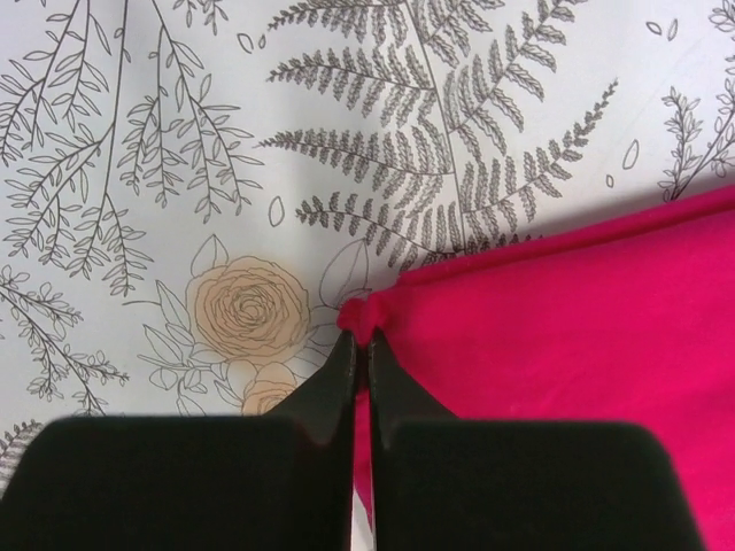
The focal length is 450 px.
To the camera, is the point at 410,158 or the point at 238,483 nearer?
the point at 238,483

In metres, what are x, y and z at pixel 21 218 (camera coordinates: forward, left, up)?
(0.133, 0.104, 0.019)

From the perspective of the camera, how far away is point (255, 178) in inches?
5.21

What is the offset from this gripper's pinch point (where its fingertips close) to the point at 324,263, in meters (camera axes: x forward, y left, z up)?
(-0.005, 0.012, 0.025)

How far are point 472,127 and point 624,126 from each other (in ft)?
0.149

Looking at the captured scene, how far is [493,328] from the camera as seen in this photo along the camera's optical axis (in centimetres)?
14.5

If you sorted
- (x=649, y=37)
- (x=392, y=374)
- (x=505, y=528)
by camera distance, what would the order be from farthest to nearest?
(x=649, y=37)
(x=392, y=374)
(x=505, y=528)

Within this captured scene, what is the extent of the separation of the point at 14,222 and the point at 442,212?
0.129 metres

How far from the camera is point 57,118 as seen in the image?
123 mm

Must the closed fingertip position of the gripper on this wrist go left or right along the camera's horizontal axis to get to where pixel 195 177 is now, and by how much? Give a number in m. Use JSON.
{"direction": "left", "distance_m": 0.049}

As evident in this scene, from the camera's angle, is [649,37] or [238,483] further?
[649,37]

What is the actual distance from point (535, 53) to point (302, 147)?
0.070 metres

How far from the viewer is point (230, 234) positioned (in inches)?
5.46

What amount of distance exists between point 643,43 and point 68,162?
0.165 m

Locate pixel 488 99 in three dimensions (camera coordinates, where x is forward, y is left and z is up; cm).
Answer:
(12.7, -3.4, 5.1)

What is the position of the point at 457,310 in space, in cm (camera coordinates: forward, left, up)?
(14.3, -2.8, -0.9)

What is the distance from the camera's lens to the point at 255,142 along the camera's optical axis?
128 mm

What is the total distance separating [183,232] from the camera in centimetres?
13.8

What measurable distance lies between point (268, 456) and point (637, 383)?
15.7 centimetres

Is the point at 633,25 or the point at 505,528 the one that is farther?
the point at 633,25

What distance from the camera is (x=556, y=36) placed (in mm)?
122

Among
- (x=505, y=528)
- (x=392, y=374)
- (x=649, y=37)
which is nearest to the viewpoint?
(x=505, y=528)

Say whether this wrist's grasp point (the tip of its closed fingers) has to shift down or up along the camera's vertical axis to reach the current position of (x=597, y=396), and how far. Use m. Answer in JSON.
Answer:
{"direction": "down", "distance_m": 0.021}

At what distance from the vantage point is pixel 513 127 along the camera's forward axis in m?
0.131

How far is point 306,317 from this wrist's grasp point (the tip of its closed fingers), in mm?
21

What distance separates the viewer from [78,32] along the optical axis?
0.115 m

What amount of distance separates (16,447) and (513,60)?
0.705ft
